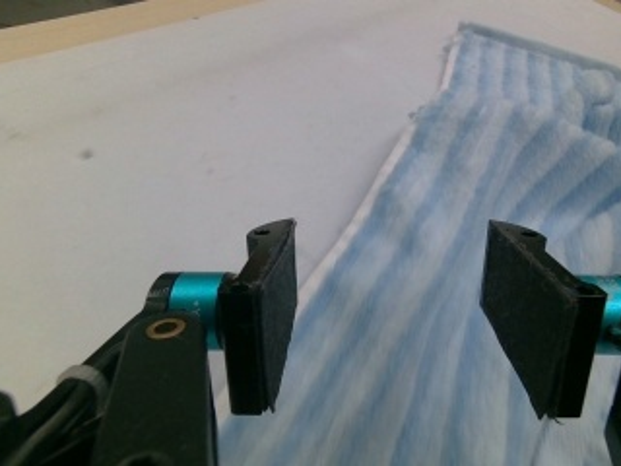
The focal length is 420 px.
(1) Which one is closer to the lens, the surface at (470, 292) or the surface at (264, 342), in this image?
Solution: The surface at (264, 342) is nearer the lens.
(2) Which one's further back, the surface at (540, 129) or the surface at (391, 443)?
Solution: That's the surface at (540, 129).
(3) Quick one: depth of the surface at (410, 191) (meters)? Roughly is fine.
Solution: Close to 0.22 m.
